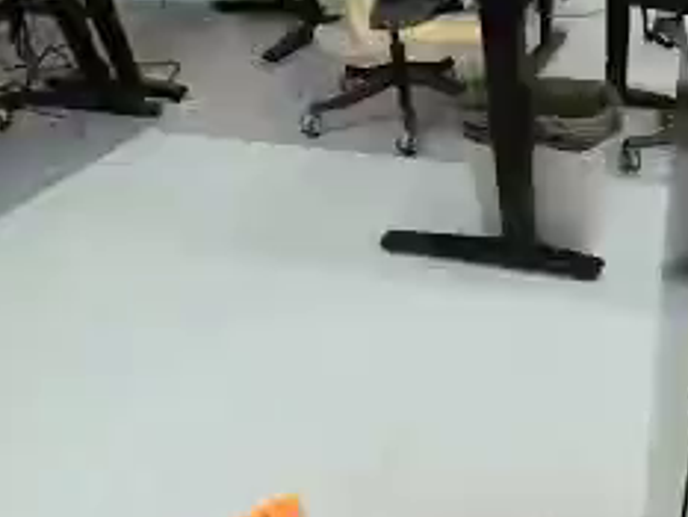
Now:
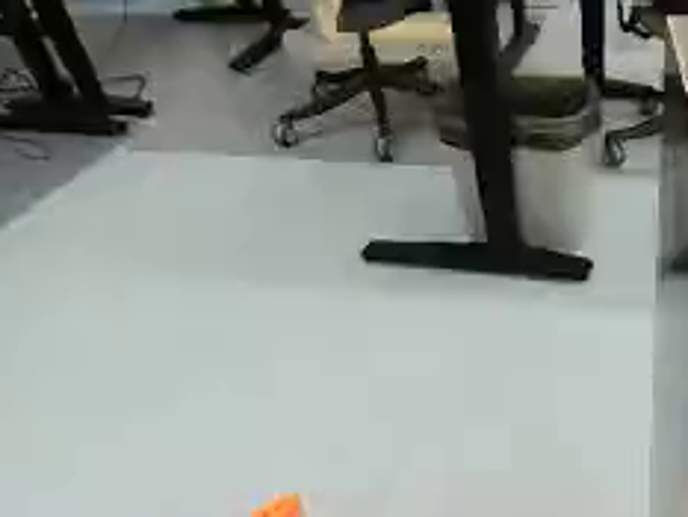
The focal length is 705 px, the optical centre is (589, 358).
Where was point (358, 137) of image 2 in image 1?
[383, 130]
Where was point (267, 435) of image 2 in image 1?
[279, 408]
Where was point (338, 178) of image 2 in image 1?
[361, 169]
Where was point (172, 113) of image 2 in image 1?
[204, 99]
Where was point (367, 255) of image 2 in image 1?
[385, 244]
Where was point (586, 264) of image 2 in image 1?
[597, 263]
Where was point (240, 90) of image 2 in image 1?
[271, 80]
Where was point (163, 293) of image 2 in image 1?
[186, 269]
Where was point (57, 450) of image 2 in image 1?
[76, 411]
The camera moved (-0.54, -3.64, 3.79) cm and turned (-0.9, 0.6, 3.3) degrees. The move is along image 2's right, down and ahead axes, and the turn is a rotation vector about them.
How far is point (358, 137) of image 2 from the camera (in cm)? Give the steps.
Same point in image 1: (383, 130)
Lens distortion: small
With the camera's turn undone = (383, 130) rotated by (0.9, -0.6, -3.3) degrees = (361, 130)
Parallax in y = 130 - 137 = -7 px, too small to triangulate
Depth ≈ 232.1 cm
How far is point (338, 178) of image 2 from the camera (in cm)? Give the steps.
Same point in image 1: (361, 169)
Lens distortion: small
With the camera's turn undone = (361, 169) rotated by (0.9, -0.6, -3.3) degrees = (341, 170)
Parallax in y = 170 - 178 = -8 px, too small to triangulate
Depth ≈ 210.8 cm
